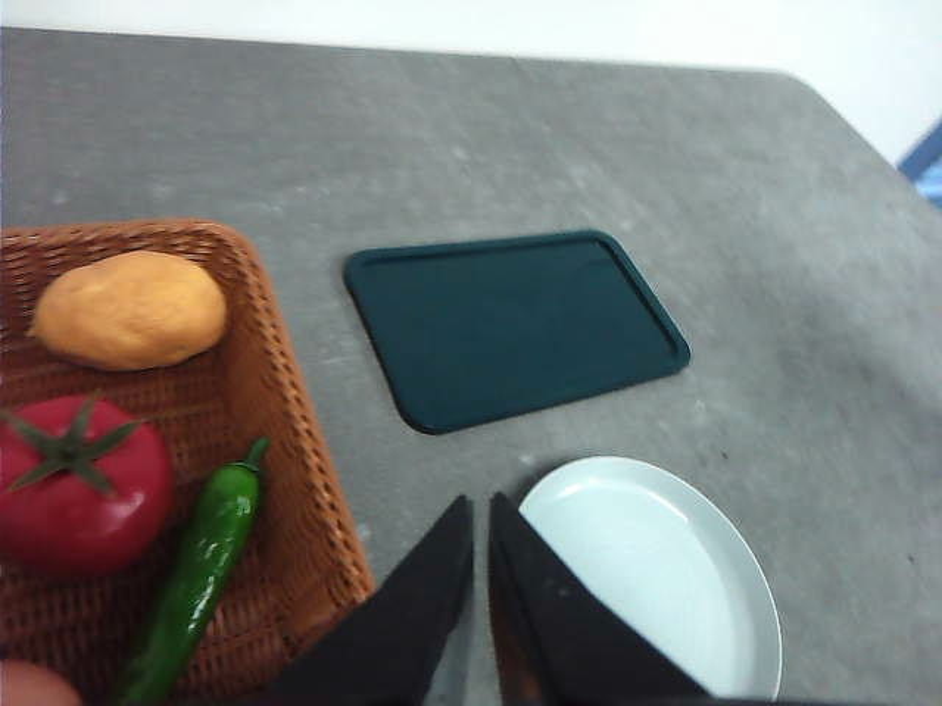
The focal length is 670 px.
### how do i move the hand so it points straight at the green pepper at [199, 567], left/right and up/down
left by 13.5 centimetres and down by 13.6 centimetres

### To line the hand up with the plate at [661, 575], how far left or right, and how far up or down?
right by 11.6 centimetres and down by 21.7 centimetres

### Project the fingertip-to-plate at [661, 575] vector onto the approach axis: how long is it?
25.3 centimetres

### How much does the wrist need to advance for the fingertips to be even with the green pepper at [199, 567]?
15.8 centimetres

